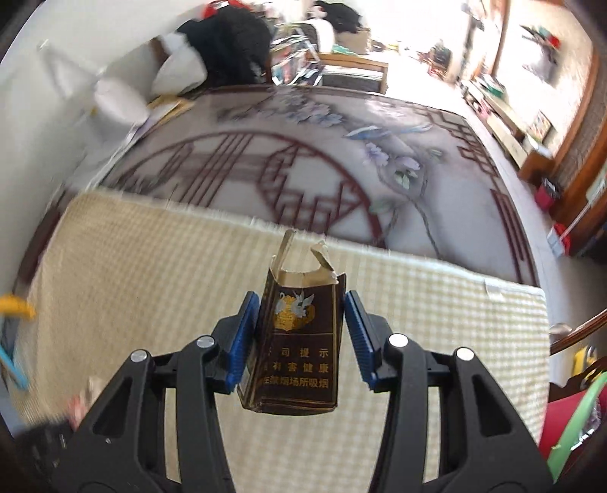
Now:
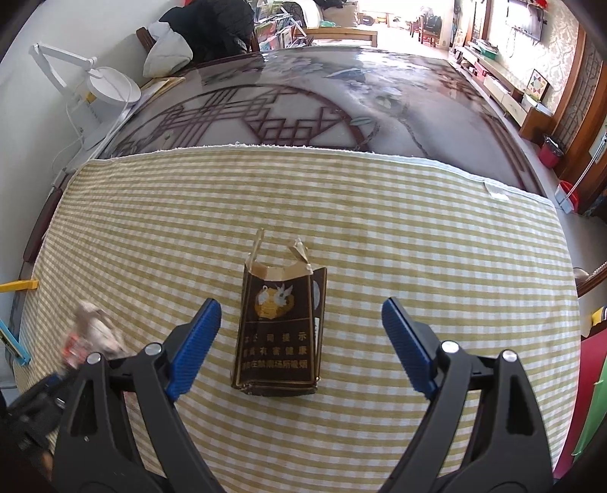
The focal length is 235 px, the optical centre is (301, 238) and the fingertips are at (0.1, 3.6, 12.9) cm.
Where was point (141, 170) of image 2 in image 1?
[147, 223]
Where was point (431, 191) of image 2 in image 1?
[436, 298]
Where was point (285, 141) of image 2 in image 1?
[303, 226]
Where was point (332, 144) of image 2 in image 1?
[351, 236]
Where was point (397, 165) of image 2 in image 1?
[411, 269]
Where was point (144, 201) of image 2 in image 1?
[153, 266]
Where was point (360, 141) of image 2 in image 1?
[378, 235]
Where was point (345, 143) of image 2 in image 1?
[363, 236]
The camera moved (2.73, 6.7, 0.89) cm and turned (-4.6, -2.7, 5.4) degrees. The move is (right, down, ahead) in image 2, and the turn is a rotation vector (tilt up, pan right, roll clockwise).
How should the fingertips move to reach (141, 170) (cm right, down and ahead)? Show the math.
In image 1: (147, 223)
Lens distortion: too large to triangulate
Depth ≈ 23.9 cm
Right of the camera ≈ -20.6 cm
Down from the camera ≈ -8.7 cm
From the fingertips = (right, down, depth) - fingertips = (-20.6, -8.7, 23.9) - (0.1, 3.6, 12.9) = (-20.7, -12.3, 11.0) cm
If I closed now, would that point be between the fingertips? no
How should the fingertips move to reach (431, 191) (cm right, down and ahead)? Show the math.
In image 1: (436, 298)
Lens distortion: too large to triangulate
Depth ≈ 17.3 cm
Right of the camera ≈ 10.9 cm
Down from the camera ≈ -3.9 cm
From the fingertips = (right, down, depth) - fingertips = (10.9, -3.9, 17.3) - (0.1, 3.6, 12.9) = (10.8, -7.5, 4.4) cm
If I closed now, would that point be between the fingertips? no
